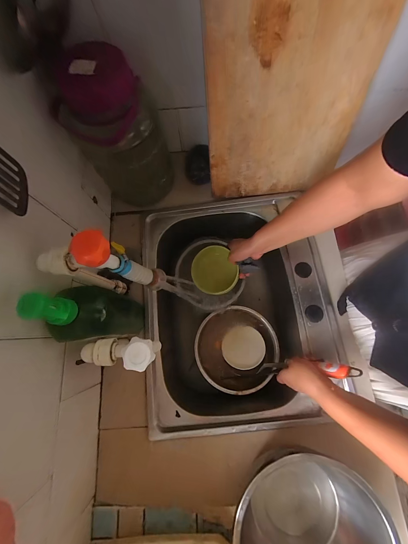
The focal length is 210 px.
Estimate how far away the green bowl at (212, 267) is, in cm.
58.0
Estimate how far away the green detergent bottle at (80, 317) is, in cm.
36.3
